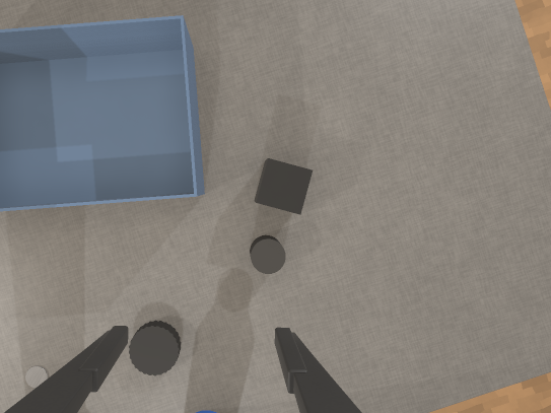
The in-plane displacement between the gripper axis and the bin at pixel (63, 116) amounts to 16.7 cm to the left and 13.0 cm up.
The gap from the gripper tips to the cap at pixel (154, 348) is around 28.8 cm.
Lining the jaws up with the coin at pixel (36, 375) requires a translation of 19.8 cm to the left and 15.0 cm down.
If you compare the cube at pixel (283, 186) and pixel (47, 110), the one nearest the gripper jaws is the cube at pixel (283, 186).
